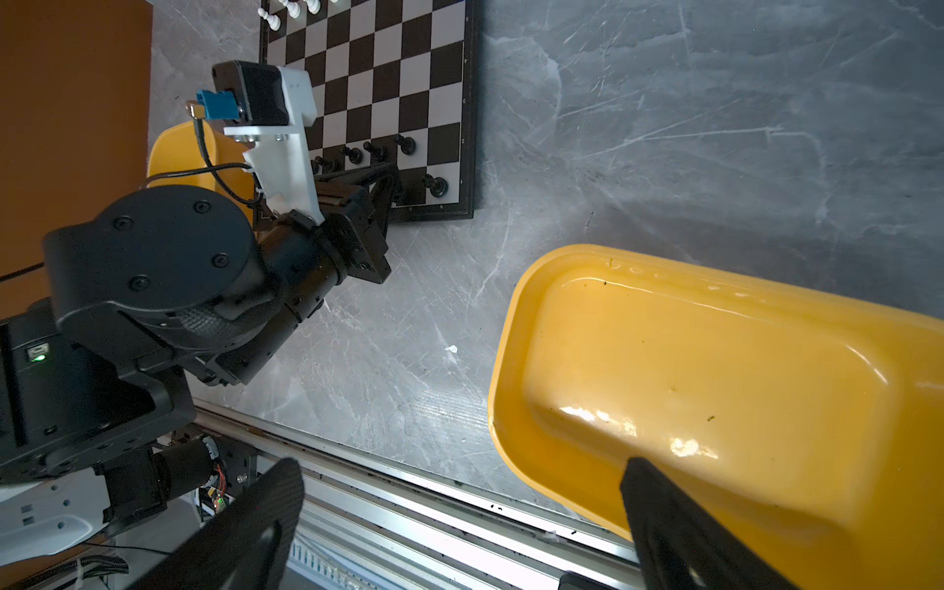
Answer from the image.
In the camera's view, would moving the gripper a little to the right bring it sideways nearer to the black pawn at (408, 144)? No
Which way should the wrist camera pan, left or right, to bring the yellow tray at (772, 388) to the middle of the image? Right
